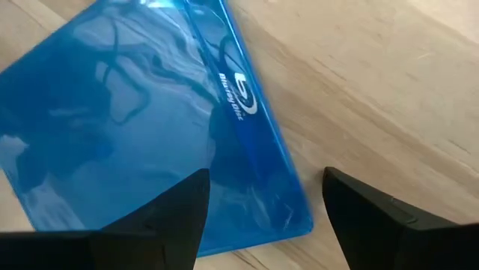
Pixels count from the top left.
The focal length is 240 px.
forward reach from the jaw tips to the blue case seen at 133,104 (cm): 3.0
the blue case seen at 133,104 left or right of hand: left
